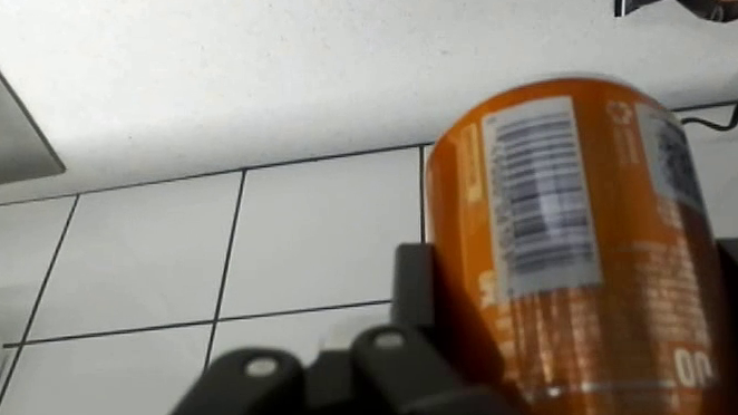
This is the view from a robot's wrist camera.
(1) What's the depth to the surface at (598,228) (inches)? Format: JSON
Solution: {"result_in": 5.3}
(2) From the surface at (515,344), how far is the can at (563,230) (inches)? Format: JSON
Solution: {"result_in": 0.8}
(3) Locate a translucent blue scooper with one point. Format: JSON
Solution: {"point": null}
